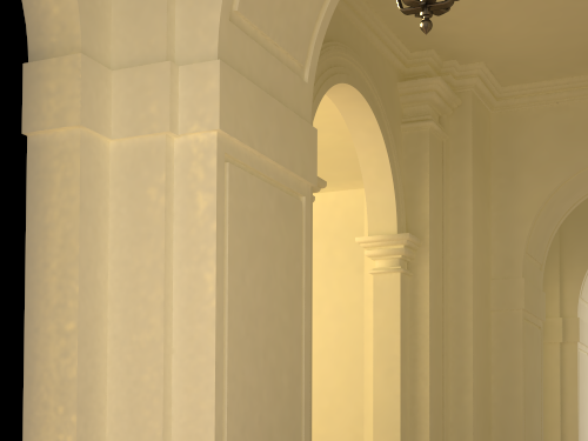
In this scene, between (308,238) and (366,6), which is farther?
(366,6)

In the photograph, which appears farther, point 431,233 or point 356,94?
point 431,233

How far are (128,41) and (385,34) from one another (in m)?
6.39

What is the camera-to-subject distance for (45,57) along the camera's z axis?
21.5ft

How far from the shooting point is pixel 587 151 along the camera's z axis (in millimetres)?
14034

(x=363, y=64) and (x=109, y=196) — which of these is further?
(x=363, y=64)

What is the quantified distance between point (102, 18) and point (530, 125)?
8907mm

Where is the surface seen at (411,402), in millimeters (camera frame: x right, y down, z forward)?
(1441, 2223, 12480)

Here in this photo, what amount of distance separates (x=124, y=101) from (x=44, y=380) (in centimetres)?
178

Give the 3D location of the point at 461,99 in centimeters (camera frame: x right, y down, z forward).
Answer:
(218, -154, 1387)

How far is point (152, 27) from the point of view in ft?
21.8

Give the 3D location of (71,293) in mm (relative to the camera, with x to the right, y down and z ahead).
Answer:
(-1321, 434, 6146)

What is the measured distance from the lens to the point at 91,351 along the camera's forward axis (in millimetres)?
6168

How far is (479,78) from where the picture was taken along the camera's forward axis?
13.7 m

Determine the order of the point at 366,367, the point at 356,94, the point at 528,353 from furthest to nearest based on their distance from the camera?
1. the point at 528,353
2. the point at 366,367
3. the point at 356,94

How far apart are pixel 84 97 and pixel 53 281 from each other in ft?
3.63

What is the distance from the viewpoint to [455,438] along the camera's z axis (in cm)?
1294

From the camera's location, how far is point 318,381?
19.8m

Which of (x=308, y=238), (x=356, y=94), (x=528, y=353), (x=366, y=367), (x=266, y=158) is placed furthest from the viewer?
(x=528, y=353)

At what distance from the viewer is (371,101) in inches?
474

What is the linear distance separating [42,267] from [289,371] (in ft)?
6.00

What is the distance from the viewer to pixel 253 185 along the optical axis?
6793mm

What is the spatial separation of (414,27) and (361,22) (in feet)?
2.87
